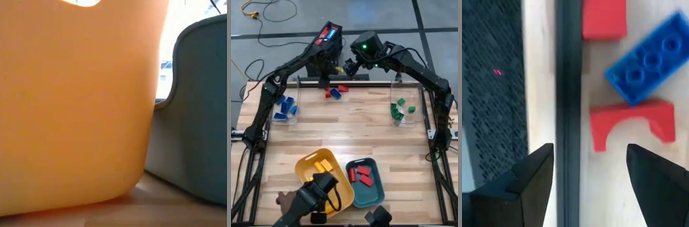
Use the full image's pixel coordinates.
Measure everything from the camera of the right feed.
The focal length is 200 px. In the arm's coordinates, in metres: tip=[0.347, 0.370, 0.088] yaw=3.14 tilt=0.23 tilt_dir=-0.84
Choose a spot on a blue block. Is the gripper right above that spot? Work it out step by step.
Blue block: pixel (654, 56)
Going straight down, the gripper lands at: (594, 130)
Error right in the image ~ 0.043 m
Error up in the image ~ 0.053 m
Image right, in the arm's axes = (cos(yaw), sin(yaw)) = (cos(3.14), sin(3.14)) = (-1.000, 0.002)
Image up, in the arm's axes = (-sin(yaw), cos(yaw)) = (-0.002, -1.000)
Move = error right * image right + error up * image up = 0.043 * (-1.000, 0.002) + 0.053 * (-0.002, -1.000) = (-0.043, -0.053) m
New position = tip + move = (0.347, 0.370) + (-0.043, -0.053) = (0.304, 0.317) m
Length of the move = sqrt((-0.043)**2 + (-0.053)**2) = 0.068 m
Lined up (within 0.02 m)? 0.068 >= 0.02, so no
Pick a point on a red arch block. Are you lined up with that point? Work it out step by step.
Red arch block: pixel (633, 111)
Going straight down, the gripper lands at: (594, 130)
Error right in the image ~ 0.028 m
Error up in the image ~ 0.014 m
Image right, in the arm's axes = (cos(yaw), sin(yaw)) = (cos(3.14), sin(3.14)) = (-1.000, 0.002)
Image up, in the arm's axes = (-sin(yaw), cos(yaw)) = (-0.002, -1.000)
Move = error right * image right + error up * image up = 0.028 * (-1.000, 0.002) + 0.014 * (-0.002, -1.000) = (-0.028, -0.014) m
New position = tip + move = (0.347, 0.370) + (-0.028, -0.014) = (0.319, 0.356) m
Length of the move = sqrt((-0.028)**2 + (-0.014)**2) = 0.031 m
Lined up (within 0.02 m)? 0.031 >= 0.02, so no
